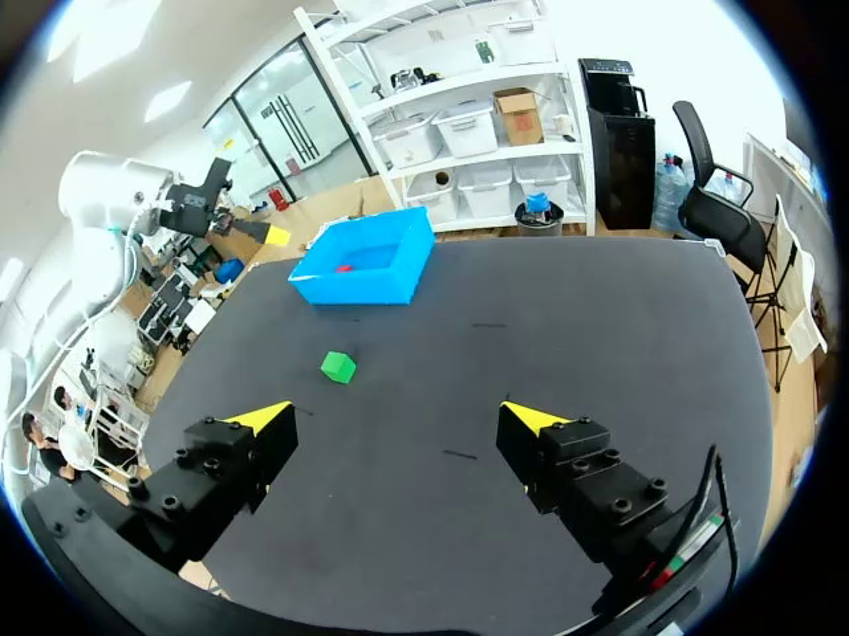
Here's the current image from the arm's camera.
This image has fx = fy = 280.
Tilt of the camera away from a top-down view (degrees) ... 45°
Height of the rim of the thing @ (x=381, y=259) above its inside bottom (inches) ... 3 inches
